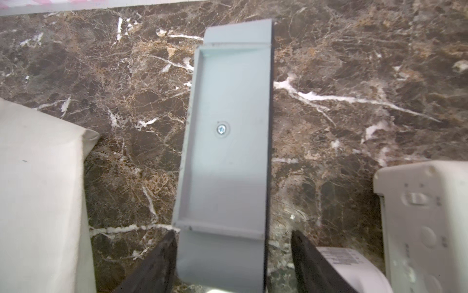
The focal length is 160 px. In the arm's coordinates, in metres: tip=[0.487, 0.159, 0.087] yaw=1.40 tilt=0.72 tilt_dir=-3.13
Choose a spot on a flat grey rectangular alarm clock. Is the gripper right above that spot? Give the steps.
Flat grey rectangular alarm clock: pixel (228, 139)
Where the gripper would land: (233, 240)
Gap right in the image ≈ 0.002 m
Gap up in the image ≈ 0.048 m
Image right, in the arm's axes = (cos(yaw), sin(yaw)) = (cos(1.40), sin(1.40)) = (0.170, 0.985)
Image up, in the arm's axes = (-sin(yaw), cos(yaw)) = (-0.985, 0.170)
Move = gap right · image right + gap up · image up = 0.002 · (0.170, 0.985) + 0.048 · (-0.985, 0.170) = (-0.047, 0.010) m
New position = tip + move = (0.487, 0.159) + (-0.047, 0.010) = (0.440, 0.169) m
Distance to move = √((-0.047)² + 0.010²) = 0.048 m
Lined up (within 0.02 m)? 0.048 ≥ 0.02, so no
